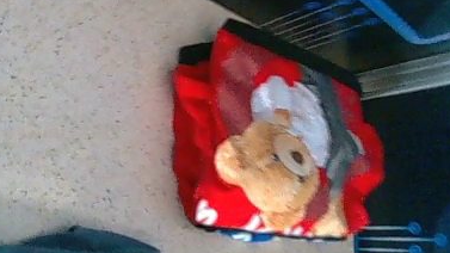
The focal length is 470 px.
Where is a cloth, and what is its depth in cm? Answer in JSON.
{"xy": [244, 80], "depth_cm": 49.1}
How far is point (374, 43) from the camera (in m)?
0.71
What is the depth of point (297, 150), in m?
0.51
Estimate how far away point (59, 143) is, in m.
0.41
